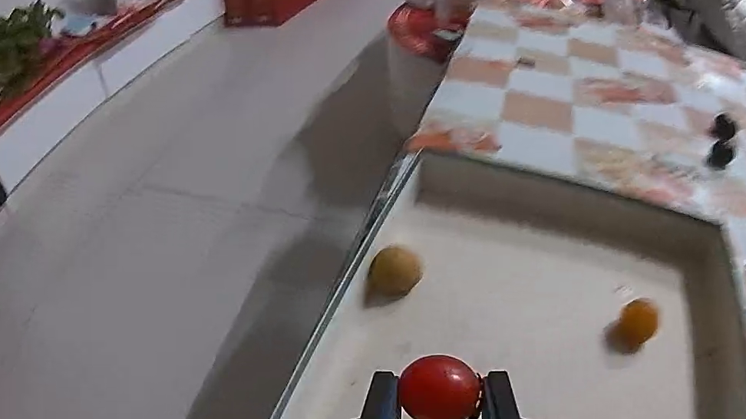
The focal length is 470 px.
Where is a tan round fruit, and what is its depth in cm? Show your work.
Location: (396, 268)
Edges: (395, 245), (395, 296)
Size in pixels = 296 - 245 = 51 px
True size ~ 2.8 cm
Depth = focal length * true size / size in pixels = 470 * 2.8 / 51 = 25.8 cm
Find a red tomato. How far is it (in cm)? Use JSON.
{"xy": [438, 389], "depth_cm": 11.3}
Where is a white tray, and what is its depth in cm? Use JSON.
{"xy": [533, 264], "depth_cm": 28.3}
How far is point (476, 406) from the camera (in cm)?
11.6
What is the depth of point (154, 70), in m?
1.617
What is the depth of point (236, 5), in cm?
189.8
